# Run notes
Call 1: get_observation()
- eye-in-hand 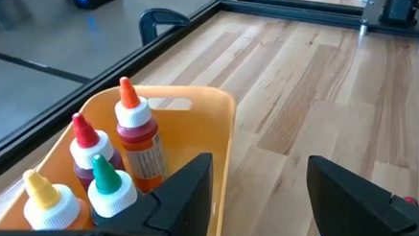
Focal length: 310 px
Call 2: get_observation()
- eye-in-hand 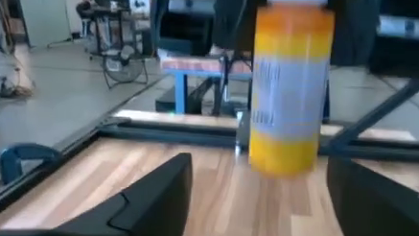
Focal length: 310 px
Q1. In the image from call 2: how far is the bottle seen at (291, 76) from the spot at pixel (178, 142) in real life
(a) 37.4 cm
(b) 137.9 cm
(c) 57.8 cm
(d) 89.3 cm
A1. (c)

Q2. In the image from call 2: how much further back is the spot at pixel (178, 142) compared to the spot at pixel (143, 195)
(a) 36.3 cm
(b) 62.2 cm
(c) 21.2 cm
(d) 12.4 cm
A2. (b)

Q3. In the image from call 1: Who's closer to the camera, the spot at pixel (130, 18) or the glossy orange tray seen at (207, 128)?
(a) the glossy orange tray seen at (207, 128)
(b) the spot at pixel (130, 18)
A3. (a)

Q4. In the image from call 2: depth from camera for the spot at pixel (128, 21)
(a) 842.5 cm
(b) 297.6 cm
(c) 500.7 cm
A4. (c)

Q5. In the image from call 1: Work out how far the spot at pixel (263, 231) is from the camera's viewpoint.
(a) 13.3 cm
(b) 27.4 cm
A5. (b)

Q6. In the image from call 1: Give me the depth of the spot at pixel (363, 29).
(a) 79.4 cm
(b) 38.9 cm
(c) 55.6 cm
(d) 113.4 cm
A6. (c)

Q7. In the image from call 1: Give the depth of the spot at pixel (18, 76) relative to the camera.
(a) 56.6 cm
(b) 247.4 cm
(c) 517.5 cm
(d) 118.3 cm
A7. (b)

